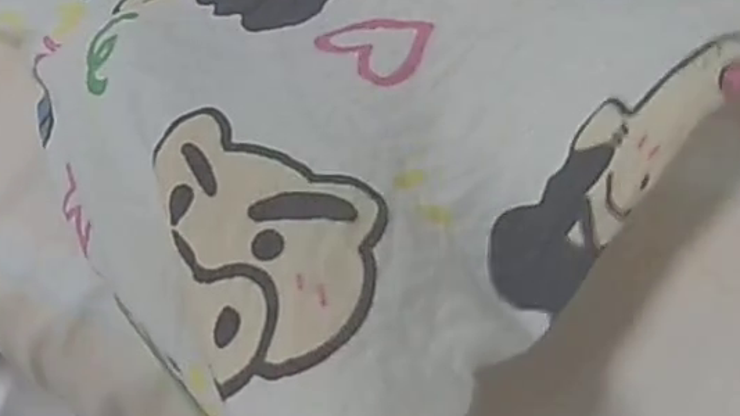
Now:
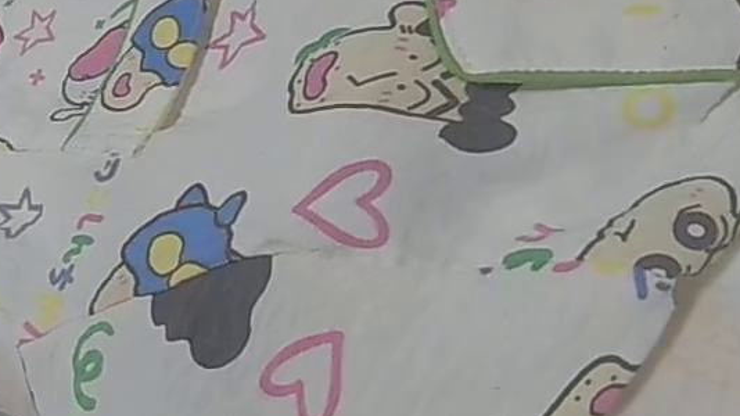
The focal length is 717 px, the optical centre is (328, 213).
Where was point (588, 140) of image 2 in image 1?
out of view
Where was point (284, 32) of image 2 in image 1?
out of view
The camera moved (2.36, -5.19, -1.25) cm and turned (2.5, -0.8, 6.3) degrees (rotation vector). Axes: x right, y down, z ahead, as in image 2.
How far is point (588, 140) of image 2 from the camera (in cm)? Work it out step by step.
Same point in image 1: out of view, so can't triangulate
Depth by eye ≈ 15.8 cm
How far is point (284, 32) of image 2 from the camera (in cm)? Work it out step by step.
Same point in image 1: out of view, so can't triangulate
Depth by eye ≈ 20.6 cm
